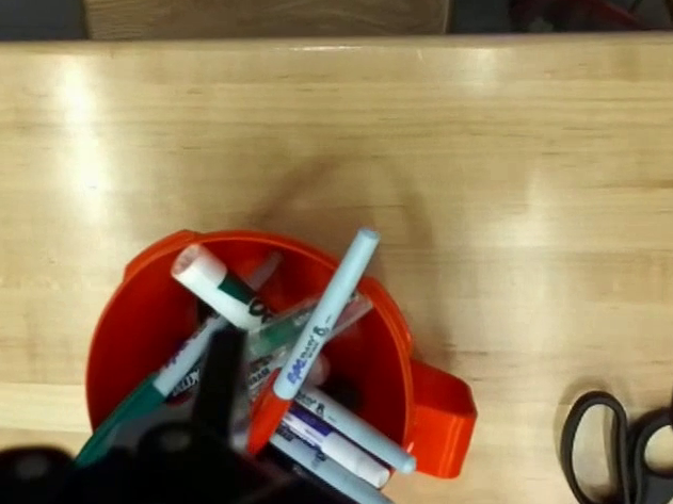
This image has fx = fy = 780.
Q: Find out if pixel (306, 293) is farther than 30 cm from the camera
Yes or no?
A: Yes
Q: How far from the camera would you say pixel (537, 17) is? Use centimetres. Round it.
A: 127 cm
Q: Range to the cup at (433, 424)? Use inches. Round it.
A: 13 in
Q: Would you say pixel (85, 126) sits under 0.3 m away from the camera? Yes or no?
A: No
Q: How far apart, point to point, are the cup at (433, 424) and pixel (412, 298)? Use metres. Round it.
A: 0.09 m
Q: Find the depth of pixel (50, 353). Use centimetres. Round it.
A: 42 cm
